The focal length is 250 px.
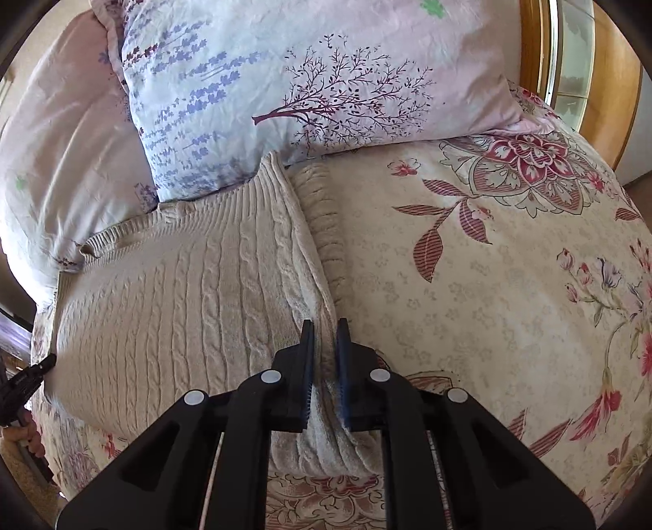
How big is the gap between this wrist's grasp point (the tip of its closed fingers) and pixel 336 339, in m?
0.011

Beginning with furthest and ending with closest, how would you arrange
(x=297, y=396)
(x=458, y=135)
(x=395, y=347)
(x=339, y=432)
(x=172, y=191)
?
1. (x=172, y=191)
2. (x=458, y=135)
3. (x=395, y=347)
4. (x=339, y=432)
5. (x=297, y=396)

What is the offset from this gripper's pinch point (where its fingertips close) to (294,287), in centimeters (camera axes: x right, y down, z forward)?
(-1.8, -2.4, 0.9)

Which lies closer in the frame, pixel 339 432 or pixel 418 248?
pixel 339 432

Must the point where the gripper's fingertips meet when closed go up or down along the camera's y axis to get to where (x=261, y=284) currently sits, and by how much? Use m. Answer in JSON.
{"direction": "up", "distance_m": 0.025}

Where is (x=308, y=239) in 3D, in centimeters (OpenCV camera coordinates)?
(-1.0, -1.4, 14.5)

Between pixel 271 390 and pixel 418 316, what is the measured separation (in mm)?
89

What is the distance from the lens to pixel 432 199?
16.7 centimetres

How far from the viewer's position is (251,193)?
0.624ft

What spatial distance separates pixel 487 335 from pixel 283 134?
7.72 inches

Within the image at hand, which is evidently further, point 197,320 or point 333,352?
point 197,320

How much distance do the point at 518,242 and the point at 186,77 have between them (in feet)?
0.920

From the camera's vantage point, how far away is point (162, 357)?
13.4 centimetres

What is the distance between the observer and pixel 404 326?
5.06 inches

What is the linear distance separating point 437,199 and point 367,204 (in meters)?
0.052

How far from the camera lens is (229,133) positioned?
17.2cm

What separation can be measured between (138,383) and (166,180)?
0.608 feet

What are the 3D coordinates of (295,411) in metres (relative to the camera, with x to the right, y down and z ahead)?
(-0.009, 0.046, 0.069)

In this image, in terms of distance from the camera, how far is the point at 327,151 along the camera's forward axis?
0.654 feet

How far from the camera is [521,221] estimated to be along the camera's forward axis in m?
0.137

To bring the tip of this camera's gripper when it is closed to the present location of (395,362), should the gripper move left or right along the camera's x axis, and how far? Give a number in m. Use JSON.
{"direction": "right", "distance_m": 0.036}

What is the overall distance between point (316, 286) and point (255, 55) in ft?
0.564

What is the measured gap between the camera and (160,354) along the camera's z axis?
0.443 ft

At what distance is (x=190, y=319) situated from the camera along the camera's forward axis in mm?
144

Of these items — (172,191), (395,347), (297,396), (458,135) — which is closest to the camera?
(297,396)

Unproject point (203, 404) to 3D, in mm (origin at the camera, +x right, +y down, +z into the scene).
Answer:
(-38, 44, 64)

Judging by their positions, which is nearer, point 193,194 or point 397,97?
point 397,97
